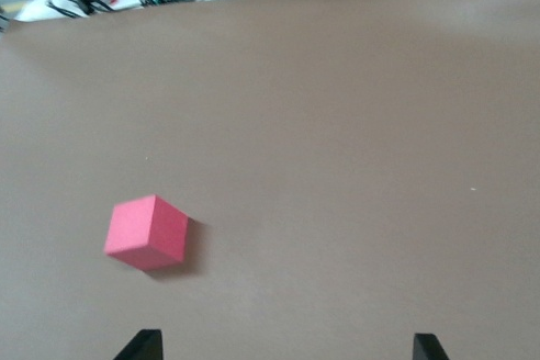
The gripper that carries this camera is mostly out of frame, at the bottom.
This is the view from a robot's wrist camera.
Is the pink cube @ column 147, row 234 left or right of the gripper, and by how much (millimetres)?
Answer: Looks like 163 mm left.
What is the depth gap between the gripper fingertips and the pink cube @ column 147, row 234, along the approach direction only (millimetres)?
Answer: Approximately 274 mm.
